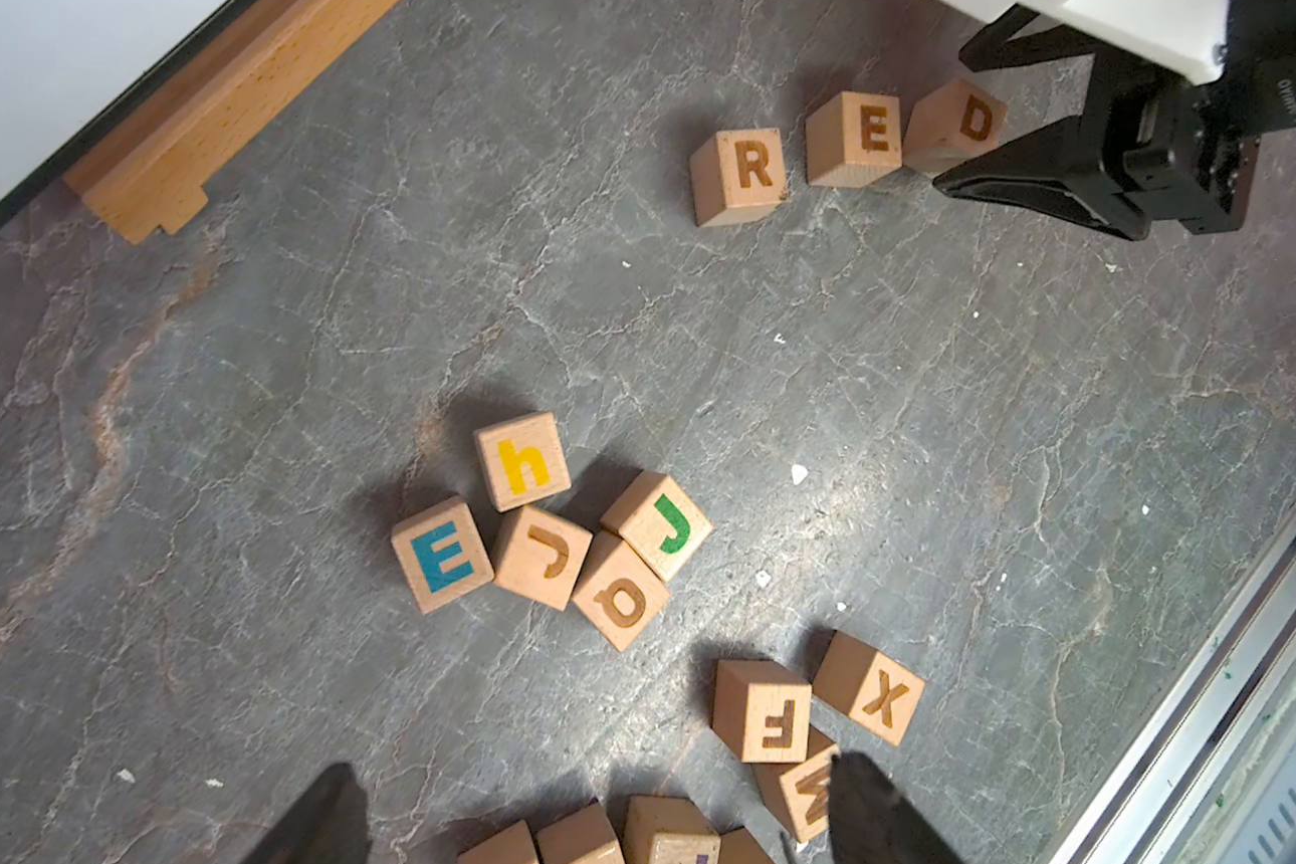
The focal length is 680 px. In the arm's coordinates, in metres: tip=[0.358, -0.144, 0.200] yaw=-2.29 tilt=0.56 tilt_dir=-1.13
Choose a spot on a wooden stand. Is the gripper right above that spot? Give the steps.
Wooden stand: pixel (139, 180)
Going straight down, the gripper lands at: (491, 574)
Gap right in the image ≈ -0.106 m
Gap up in the image ≈ 0.118 m
Image right, in the arm's axes = (cos(yaw), sin(yaw)) = (cos(-2.29), sin(-2.29)) = (-0.659, -0.752)
Image up, in the arm's axes = (-sin(yaw), cos(yaw)) = (0.752, -0.659)
Move = gap right × image right + gap up × image up = -0.106 × (-0.659, -0.752) + 0.118 × (0.752, -0.659) = (0.159, 0.002) m
Goal = tip + move = (0.358, -0.144) + (0.159, 0.002) = (0.517, -0.142) m
Distance to move = √(0.159² + 0.002²) = 0.159 m
Lined up (within 0.02 m)? 0.159 ≥ 0.02, so no
